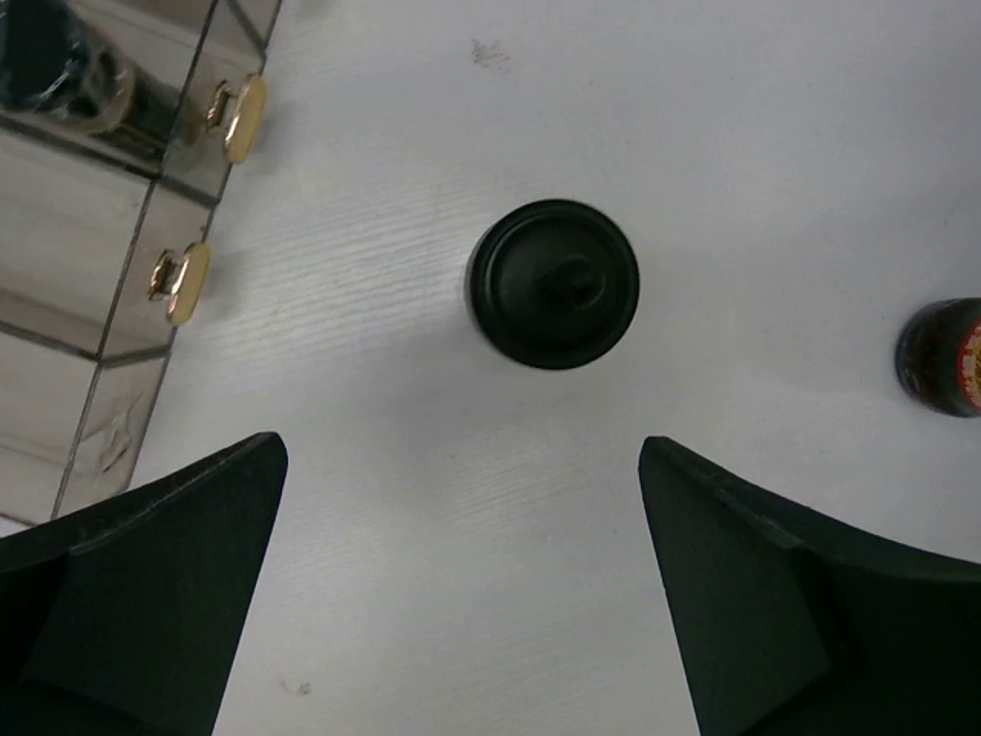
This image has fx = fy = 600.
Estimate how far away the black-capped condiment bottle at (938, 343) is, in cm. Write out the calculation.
True span: about 5.9 cm
Edge pixels: (938, 302), (938, 411)
Span in the image = 411 - 302 = 109 px
Distance = focal length * true span / span in the image = 600 * 5.9 / 109 = 32.5 cm
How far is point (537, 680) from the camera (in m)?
0.34
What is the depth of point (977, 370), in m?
0.29
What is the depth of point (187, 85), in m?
0.23
